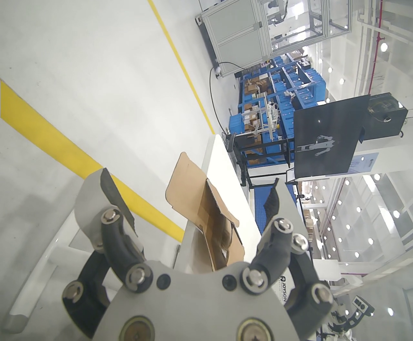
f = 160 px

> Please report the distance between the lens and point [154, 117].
113cm.
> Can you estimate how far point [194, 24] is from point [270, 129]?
200cm.
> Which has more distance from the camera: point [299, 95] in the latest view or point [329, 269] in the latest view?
Point [329, 269] in the latest view.
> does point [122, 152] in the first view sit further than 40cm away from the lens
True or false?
True.
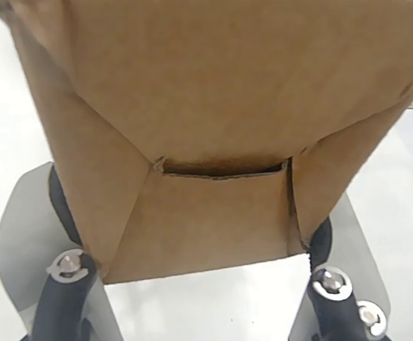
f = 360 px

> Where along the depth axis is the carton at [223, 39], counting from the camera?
6cm.
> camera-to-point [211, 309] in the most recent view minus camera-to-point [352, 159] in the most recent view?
18cm.
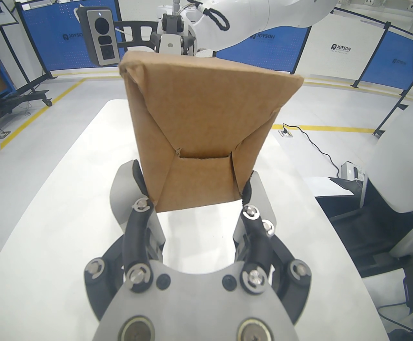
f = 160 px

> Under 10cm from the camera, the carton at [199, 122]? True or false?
True.
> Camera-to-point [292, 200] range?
33cm.
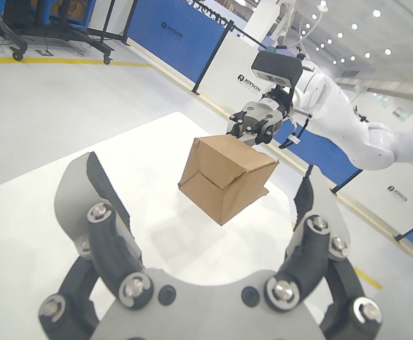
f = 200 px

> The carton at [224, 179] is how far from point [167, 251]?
22cm.
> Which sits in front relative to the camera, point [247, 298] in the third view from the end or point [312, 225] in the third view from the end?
Point [312, 225] in the third view from the end.
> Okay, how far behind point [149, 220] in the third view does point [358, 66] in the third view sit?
254cm.
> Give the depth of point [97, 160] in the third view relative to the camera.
38cm.
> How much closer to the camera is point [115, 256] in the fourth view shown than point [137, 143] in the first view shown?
87cm.
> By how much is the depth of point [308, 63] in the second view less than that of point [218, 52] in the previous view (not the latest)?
246cm.
